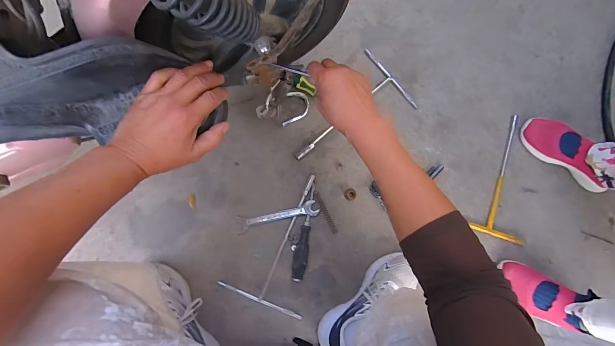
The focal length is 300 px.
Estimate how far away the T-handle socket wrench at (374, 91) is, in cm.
69.7
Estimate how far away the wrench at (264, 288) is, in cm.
66.7
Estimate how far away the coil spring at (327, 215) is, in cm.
68.1
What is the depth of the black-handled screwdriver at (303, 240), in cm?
66.0
